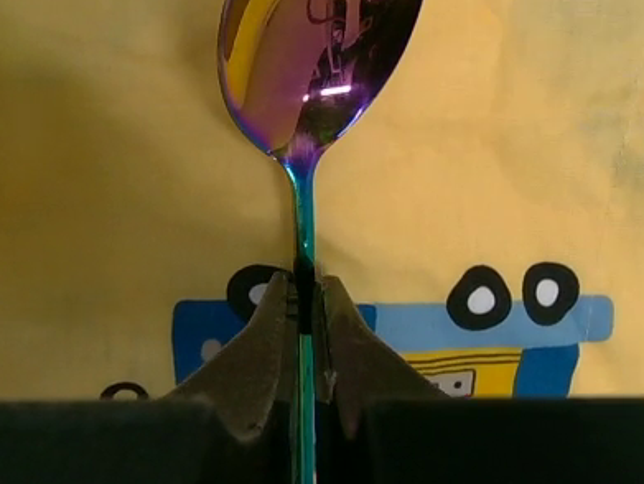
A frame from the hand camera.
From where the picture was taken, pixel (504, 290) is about 7 inches away.
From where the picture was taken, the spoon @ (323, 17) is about 5 inches away.
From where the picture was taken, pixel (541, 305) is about 7 inches away.
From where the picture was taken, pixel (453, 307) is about 7 inches away.
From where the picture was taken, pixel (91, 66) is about 5 inches away.
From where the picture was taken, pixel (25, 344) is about 6 inches away.
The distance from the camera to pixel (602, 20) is 6 inches.
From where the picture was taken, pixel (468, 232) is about 6 inches away.
